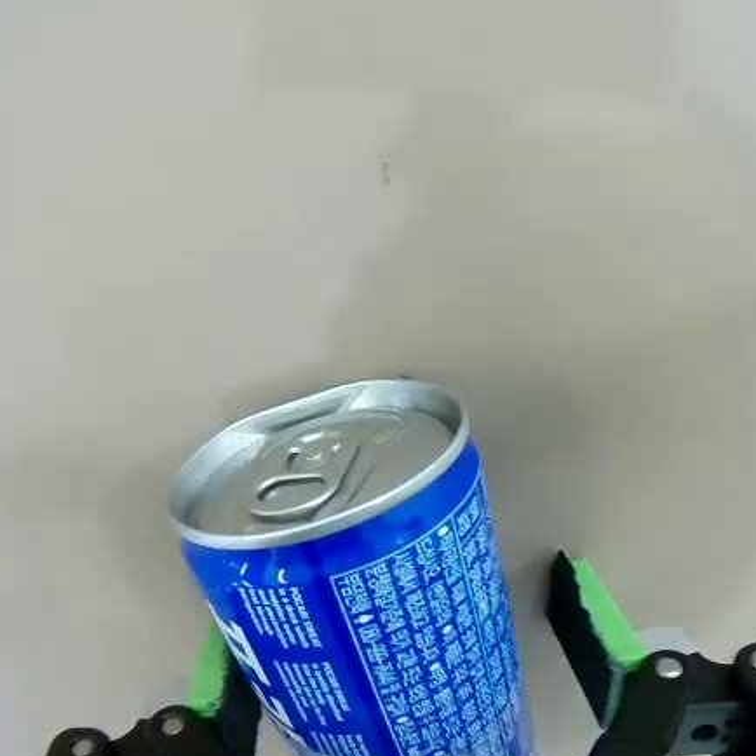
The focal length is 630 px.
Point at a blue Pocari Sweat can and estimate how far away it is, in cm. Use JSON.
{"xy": [335, 521], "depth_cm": 8.2}
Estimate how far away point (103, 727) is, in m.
0.16
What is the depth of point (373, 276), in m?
0.11
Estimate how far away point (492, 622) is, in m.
0.10
